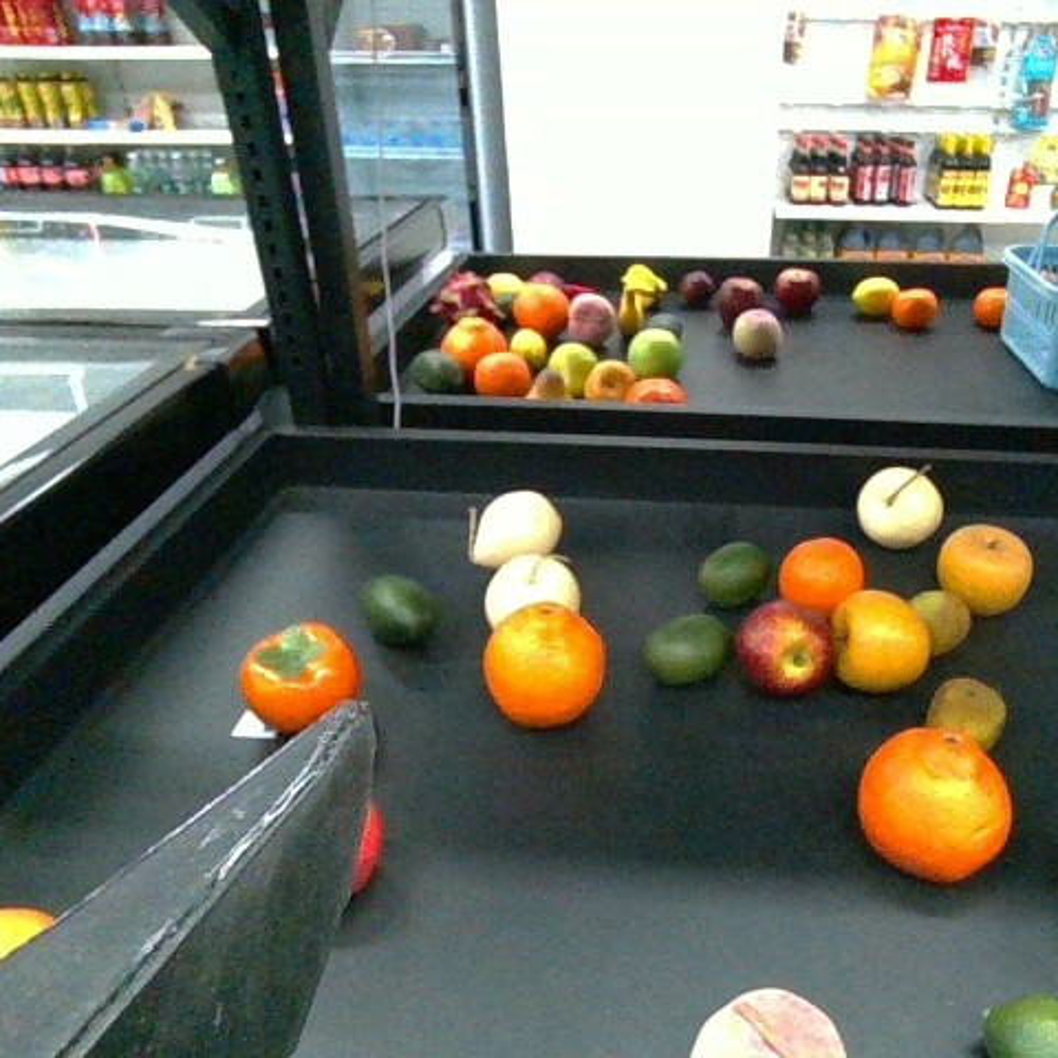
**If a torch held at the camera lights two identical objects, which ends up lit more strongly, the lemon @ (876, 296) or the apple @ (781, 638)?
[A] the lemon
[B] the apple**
B

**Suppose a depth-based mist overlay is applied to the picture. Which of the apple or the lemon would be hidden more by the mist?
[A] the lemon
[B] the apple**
A

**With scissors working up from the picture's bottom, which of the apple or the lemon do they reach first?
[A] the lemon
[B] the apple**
B

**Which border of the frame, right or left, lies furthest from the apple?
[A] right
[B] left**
B

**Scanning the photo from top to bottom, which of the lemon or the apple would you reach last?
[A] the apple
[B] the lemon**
A

